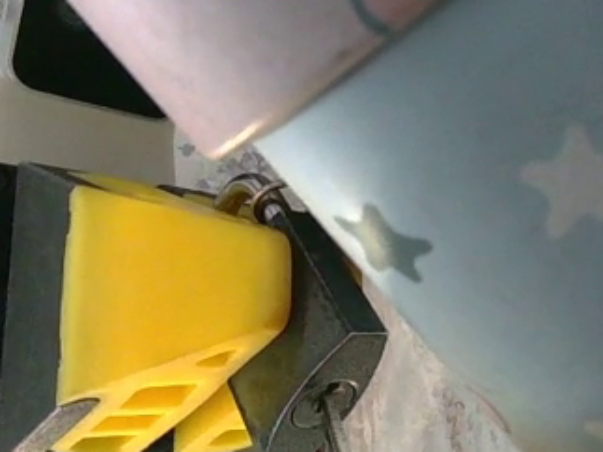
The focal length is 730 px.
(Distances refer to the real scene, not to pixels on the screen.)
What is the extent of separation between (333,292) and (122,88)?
4.10 inches

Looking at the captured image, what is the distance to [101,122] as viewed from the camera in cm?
18.7

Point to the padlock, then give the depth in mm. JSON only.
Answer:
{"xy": [312, 340], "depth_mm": 106}

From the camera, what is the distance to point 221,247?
112 millimetres

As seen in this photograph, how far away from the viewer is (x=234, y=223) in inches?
4.45

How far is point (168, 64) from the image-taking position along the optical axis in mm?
66

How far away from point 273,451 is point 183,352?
0.072ft

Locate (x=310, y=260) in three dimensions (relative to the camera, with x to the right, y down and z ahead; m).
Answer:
(0.002, 0.005, 0.109)

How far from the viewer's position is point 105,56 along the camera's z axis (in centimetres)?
18.2

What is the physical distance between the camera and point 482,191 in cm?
5.7

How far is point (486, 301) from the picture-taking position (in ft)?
0.201

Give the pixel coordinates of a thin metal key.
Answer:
(335, 445)

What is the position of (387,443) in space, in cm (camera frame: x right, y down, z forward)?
(4.9, 12.5, 41.0)

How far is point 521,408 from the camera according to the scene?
6.6cm

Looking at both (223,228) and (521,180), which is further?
(223,228)

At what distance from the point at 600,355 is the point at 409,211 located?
20 mm

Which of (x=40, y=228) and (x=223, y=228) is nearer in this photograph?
(x=223, y=228)

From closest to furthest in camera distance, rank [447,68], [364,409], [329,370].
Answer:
[447,68] < [329,370] < [364,409]

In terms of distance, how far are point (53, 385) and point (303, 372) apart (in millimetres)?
40
